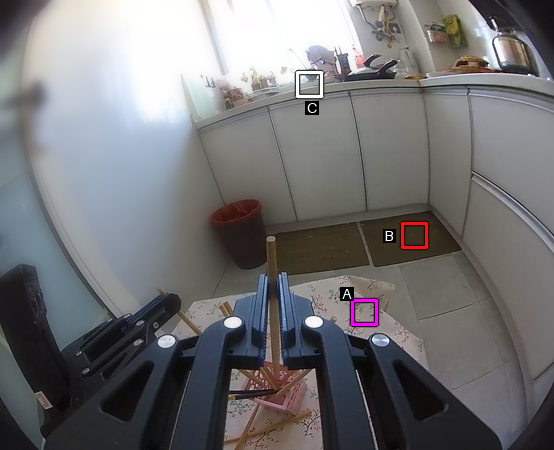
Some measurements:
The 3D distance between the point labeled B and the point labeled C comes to 1.184 m.
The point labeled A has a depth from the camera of 0.414 m.
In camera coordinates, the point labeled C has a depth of 1.233 m.
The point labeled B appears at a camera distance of 0.925 m.
